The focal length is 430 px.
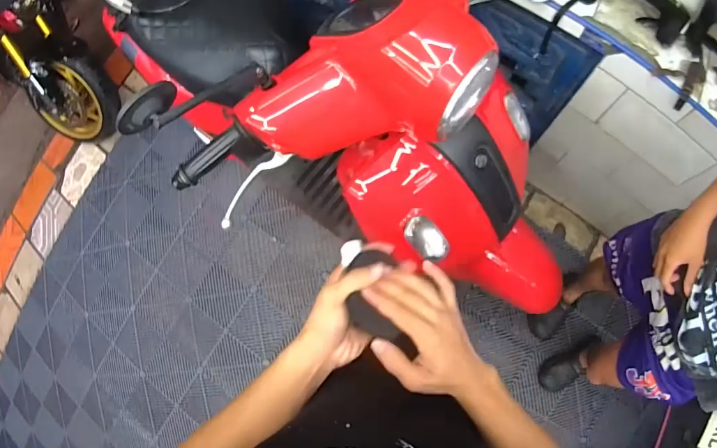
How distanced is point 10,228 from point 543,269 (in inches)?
98.82

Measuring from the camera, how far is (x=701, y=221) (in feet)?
1.709

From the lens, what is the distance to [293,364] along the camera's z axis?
42.7 centimetres

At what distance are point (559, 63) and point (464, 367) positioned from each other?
0.867 m

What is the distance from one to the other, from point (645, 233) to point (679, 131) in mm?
280

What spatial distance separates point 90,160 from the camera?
5.829 ft

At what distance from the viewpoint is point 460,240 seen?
100.1 cm

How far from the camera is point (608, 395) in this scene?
1305 mm

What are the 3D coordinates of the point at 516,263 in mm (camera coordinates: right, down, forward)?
(374, 94, 969)

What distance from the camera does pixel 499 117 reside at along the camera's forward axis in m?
0.720

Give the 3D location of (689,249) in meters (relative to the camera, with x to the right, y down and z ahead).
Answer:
(0.523, 0.043, 0.532)

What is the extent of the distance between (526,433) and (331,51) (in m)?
0.518

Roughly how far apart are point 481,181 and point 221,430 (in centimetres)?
55.3

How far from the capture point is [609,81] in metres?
0.829

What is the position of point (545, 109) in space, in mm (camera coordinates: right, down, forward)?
(560, -339, 1168)

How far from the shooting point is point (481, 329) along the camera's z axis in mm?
1464

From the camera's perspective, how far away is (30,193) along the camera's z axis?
181.6 centimetres

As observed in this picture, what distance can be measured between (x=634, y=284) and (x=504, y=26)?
2.266 feet
